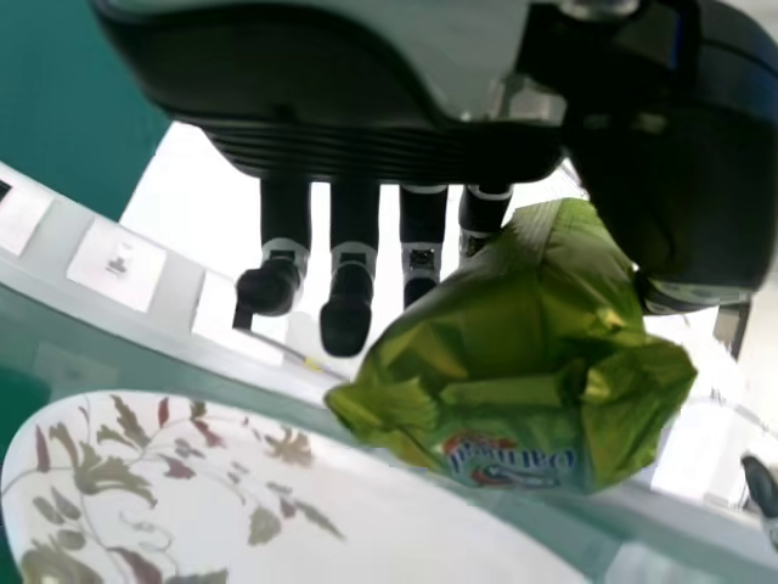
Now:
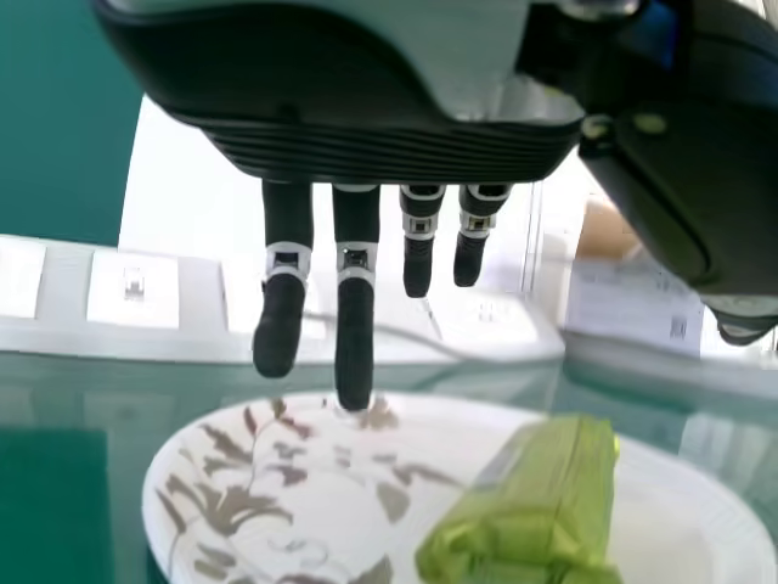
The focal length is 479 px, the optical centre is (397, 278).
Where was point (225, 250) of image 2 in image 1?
[217, 257]
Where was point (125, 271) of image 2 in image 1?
[116, 245]
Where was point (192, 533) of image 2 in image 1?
[52, 477]
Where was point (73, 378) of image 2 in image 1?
[30, 322]
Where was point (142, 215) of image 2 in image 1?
[151, 201]
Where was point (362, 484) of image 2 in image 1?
[243, 502]
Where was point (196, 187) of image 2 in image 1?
[208, 191]
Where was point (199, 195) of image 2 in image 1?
[210, 199]
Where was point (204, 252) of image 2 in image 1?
[197, 253]
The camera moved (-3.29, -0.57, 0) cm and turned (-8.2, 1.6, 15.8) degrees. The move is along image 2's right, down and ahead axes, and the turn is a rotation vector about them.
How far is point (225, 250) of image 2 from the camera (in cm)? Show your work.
In image 1: (217, 257)
Lens distortion: too large to triangulate
Estimated depth ≈ 45.7 cm
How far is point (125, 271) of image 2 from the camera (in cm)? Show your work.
In image 1: (116, 245)
Lens distortion: too large to triangulate
Estimated depth ≈ 36.7 cm
